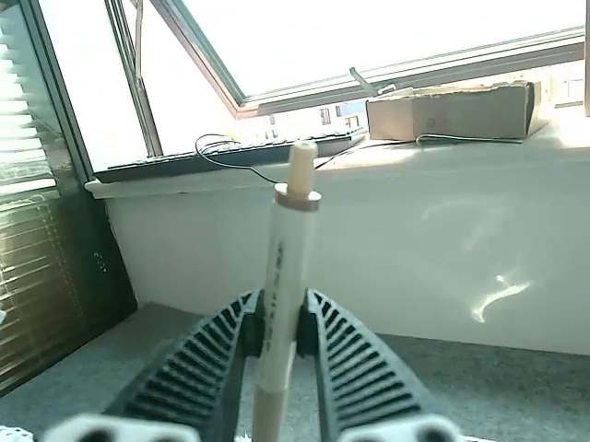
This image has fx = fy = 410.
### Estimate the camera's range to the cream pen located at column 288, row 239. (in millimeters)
around 110 mm

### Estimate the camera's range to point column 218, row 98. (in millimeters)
around 1001 mm

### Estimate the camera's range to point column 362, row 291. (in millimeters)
around 601 mm

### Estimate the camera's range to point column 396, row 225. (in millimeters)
around 539 mm

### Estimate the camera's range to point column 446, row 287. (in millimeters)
around 540 mm

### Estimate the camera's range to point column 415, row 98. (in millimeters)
around 475 mm

